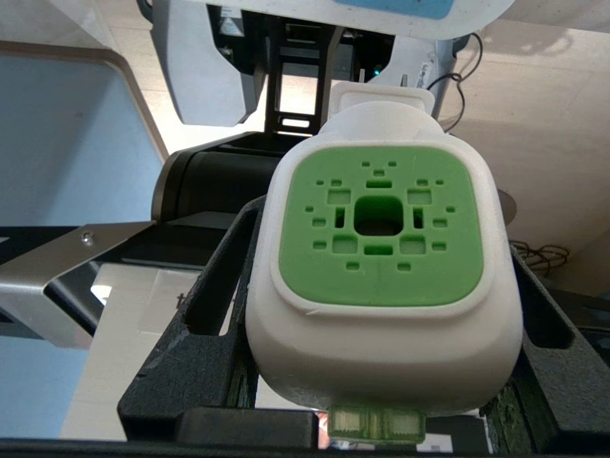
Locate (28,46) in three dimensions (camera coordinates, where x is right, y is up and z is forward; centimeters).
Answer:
(-75.9, 50.3, 118.1)

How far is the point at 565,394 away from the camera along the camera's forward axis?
0.073 m

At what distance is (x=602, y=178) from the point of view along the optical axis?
4.555 feet

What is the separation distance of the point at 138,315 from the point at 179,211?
11.1cm

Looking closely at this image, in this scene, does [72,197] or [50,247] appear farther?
[72,197]

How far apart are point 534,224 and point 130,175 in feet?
5.210

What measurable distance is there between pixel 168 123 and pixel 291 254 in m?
1.445

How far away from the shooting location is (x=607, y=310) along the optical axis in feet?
1.013

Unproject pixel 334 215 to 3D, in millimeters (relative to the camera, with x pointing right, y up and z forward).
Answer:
(6, 3, 84)

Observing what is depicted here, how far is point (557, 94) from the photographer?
43.44 inches

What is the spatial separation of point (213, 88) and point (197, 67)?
55 millimetres

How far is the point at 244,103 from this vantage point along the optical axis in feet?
2.997

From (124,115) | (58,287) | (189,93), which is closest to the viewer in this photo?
(58,287)

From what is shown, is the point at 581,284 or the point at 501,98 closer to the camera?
the point at 501,98

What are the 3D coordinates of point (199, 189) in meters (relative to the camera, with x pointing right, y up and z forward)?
(-0.099, 0.038, 0.397)

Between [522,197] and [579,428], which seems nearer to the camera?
[579,428]

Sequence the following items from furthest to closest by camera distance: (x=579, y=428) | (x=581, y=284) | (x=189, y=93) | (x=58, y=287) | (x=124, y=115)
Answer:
(x=581, y=284) → (x=124, y=115) → (x=189, y=93) → (x=58, y=287) → (x=579, y=428)

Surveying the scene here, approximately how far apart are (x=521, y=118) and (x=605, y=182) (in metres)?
0.498

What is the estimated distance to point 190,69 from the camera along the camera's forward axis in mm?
847

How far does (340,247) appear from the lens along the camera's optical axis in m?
0.082

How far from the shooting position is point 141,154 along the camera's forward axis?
1319mm

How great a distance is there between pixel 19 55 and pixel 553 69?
1441 millimetres

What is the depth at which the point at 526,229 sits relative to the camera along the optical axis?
1760 millimetres
